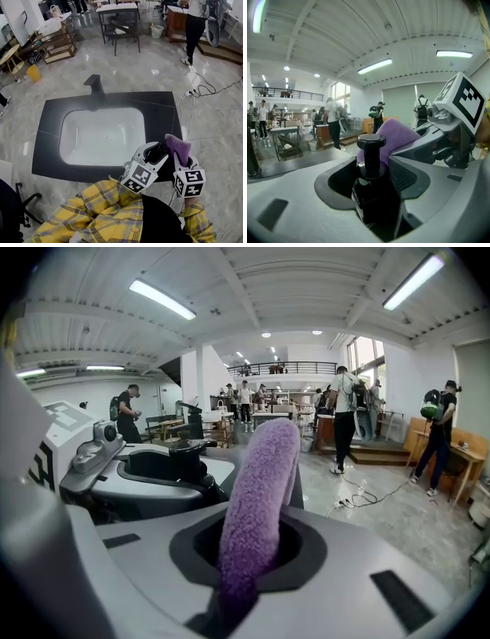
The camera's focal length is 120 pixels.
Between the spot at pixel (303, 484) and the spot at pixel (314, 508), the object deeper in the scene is the spot at pixel (303, 484).
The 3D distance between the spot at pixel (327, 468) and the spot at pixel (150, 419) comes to 4.96 m.
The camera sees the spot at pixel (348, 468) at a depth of 1.62 m.
